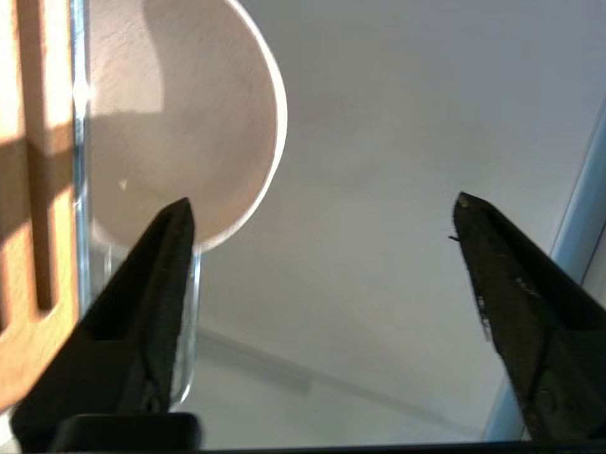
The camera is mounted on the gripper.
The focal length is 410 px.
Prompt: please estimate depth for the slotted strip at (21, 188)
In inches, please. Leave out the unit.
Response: 5.0

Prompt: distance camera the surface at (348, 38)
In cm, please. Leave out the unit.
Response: 27.0

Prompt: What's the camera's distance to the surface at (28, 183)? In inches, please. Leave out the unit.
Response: 5.1

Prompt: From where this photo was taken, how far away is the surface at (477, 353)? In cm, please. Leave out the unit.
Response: 26.7

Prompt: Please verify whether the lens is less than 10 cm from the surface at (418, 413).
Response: no

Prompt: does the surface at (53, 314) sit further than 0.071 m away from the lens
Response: yes

